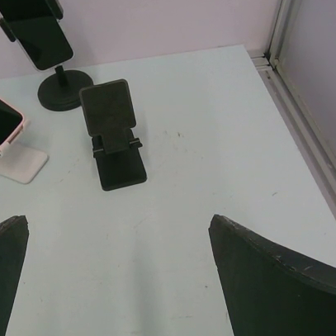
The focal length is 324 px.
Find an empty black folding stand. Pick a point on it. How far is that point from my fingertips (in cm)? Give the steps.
Where the fingertips would meet: pixel (117, 223), depth ≈ 14.9 cm
Empty black folding stand: pixel (114, 144), depth ≈ 45.2 cm
Forward = object depth − fingertip depth = 45.2 − 14.9 = 30.3 cm
Right of the fingertips ≈ -0.6 cm
Down from the fingertips ≈ -7.6 cm
Distance = √(forward² + right² + down²) = √(30.3² + (-0.6)² + (-7.6)²) = 31.2 cm
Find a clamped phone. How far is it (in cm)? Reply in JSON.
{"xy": [30, 23], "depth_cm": 47.9}
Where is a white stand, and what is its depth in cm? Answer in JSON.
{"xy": [21, 163], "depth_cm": 53.3}
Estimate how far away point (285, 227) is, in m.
0.41
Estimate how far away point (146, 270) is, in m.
0.40
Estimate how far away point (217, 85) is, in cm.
59.2
